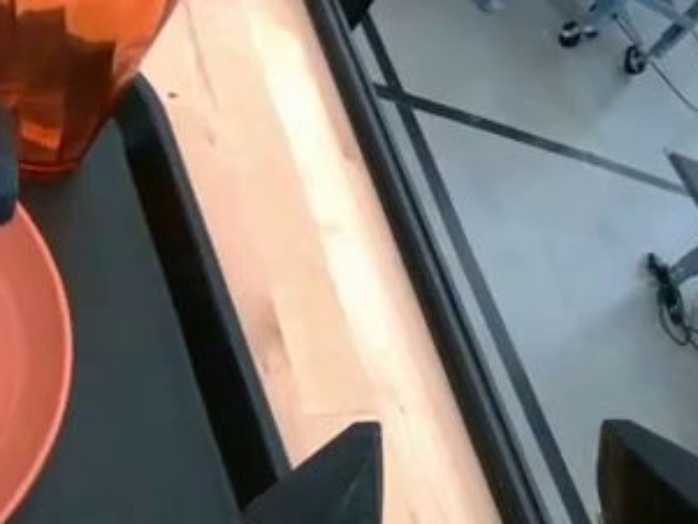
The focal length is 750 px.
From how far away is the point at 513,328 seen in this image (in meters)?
2.02

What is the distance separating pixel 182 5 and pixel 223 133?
12.0cm

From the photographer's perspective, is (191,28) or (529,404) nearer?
(191,28)

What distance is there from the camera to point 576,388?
2007 millimetres

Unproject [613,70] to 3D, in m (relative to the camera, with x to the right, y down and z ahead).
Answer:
(1.311, -0.942, 3.658)

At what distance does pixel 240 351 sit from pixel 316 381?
5.2 cm

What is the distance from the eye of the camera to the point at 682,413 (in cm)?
220.8

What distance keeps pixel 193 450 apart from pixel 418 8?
275.4 centimetres

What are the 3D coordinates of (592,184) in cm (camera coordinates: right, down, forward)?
(93.3, -29.6, 280.9)

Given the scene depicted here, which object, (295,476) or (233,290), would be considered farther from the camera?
(233,290)

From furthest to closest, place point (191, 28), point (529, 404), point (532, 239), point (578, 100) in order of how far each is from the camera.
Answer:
point (578, 100) > point (532, 239) > point (529, 404) > point (191, 28)

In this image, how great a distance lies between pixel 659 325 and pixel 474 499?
7.440ft

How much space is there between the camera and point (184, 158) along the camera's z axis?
0.46 metres

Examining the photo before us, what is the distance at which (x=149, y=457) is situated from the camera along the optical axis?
330 mm

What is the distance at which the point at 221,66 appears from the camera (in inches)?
20.86

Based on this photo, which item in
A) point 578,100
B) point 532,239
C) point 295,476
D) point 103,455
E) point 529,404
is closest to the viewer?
point 295,476

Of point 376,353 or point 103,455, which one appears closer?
point 103,455

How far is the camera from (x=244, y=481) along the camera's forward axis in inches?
13.51

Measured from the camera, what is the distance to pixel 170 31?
52.3 cm

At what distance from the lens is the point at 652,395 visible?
7.148ft

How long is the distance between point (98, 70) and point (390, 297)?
216 millimetres

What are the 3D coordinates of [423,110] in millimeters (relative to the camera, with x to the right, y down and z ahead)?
(247, -487, 2449)

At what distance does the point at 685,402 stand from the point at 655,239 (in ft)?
2.55
